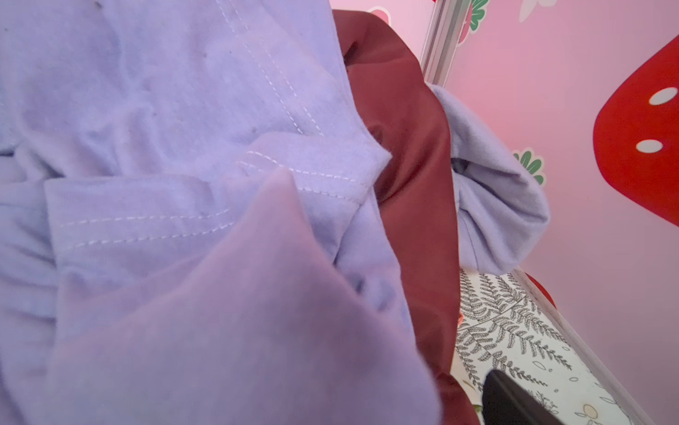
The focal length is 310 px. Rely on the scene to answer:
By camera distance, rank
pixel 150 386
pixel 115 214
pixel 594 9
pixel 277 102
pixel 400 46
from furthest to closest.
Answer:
1. pixel 594 9
2. pixel 400 46
3. pixel 277 102
4. pixel 115 214
5. pixel 150 386

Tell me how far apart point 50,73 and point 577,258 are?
0.39 m

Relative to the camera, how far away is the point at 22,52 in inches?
4.45

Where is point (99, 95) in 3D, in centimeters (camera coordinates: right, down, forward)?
(-9.7, -4.4, 12.2)

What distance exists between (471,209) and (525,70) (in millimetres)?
208

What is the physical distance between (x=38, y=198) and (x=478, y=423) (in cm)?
18.2

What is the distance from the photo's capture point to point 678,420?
8.93 inches

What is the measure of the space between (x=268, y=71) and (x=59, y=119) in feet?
0.27

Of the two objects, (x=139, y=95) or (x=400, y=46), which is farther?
(x=400, y=46)

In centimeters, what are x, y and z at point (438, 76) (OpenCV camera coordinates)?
(14.9, -19.2, 47.0)

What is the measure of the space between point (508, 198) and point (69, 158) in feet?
0.78

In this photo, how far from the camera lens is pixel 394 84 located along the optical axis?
16.3cm

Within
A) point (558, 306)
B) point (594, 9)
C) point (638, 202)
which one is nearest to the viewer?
point (638, 202)

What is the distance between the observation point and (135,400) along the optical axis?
0.07 meters

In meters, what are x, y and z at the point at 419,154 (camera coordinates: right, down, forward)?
(0.040, -0.027, 0.155)

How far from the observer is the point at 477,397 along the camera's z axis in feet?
0.61

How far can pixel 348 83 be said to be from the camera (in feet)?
0.46

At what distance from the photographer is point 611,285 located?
267 mm

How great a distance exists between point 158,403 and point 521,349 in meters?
0.24

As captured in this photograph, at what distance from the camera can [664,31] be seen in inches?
8.86

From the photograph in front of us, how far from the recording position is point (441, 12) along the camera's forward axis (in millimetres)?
431

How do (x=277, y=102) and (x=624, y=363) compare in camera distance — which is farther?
(x=624, y=363)

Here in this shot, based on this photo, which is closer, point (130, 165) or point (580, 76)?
point (130, 165)
